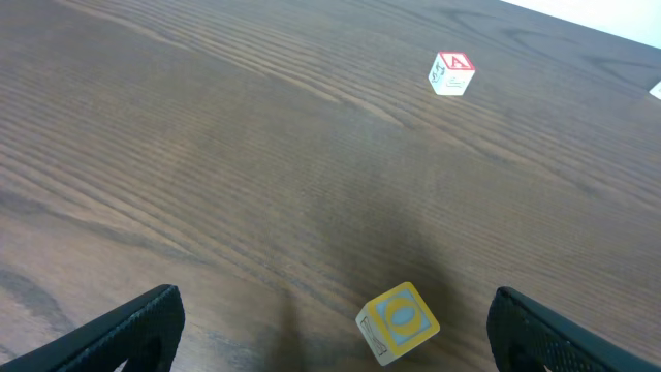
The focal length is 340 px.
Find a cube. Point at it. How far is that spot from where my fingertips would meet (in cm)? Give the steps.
Where the fingertips would meet: pixel (329, 305), depth ≈ 9.5 cm
Cube: pixel (396, 320), depth ≈ 17.0 cm
Ahead = object depth − fingertip depth = 17.0 − 9.5 = 7.5 cm
Right of the fingertips ≈ 3.3 cm
Down from the fingertips ≈ 3.5 cm
Distance = √(ahead² + right² + down²) = √(7.5² + 3.3² + 3.5²) = 8.9 cm
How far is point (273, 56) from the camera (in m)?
0.34
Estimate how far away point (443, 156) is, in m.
0.29
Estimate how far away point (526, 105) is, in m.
0.35
